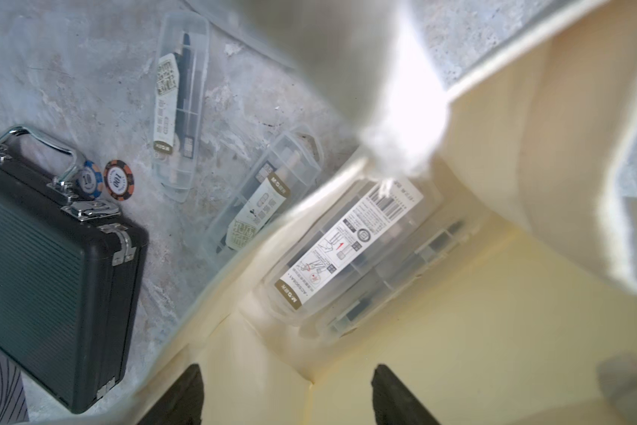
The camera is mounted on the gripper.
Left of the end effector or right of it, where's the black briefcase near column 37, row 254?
left
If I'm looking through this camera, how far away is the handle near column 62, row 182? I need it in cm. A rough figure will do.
26
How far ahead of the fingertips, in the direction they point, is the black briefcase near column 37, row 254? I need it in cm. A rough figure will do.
15
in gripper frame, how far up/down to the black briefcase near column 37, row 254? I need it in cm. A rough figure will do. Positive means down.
4
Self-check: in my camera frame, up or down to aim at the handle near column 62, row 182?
up
